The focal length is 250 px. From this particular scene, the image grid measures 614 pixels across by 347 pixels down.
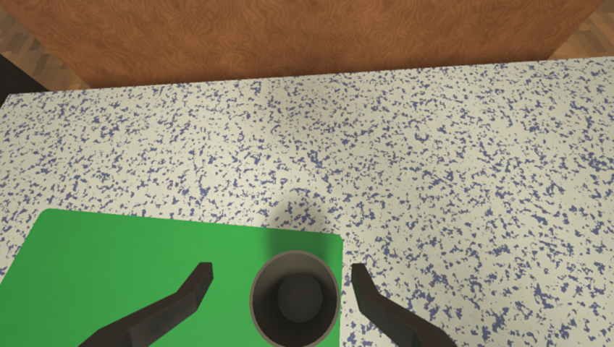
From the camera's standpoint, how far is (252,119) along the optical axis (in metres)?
0.42

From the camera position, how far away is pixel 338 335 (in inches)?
11.23

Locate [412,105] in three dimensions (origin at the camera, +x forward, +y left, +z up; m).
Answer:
(0.419, -0.173, 0.113)

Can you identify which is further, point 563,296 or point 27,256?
point 27,256

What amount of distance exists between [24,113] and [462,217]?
72.9 centimetres

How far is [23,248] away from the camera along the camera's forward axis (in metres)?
0.34

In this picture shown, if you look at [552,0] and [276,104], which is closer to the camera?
[276,104]

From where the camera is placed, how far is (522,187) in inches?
13.79

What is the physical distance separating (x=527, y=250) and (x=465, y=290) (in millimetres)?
98

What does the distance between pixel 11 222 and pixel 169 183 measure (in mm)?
223

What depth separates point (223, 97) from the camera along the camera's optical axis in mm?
444

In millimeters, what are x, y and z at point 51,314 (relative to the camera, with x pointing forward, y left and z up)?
(307, 308, -170)

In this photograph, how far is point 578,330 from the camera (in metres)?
0.28

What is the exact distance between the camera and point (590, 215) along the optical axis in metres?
0.33

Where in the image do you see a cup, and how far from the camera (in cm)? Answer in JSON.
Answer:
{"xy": [295, 300], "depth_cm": 29.8}

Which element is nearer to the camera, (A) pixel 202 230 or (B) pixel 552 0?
(A) pixel 202 230

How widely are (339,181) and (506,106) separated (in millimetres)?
303

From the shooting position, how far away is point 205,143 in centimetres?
40.4
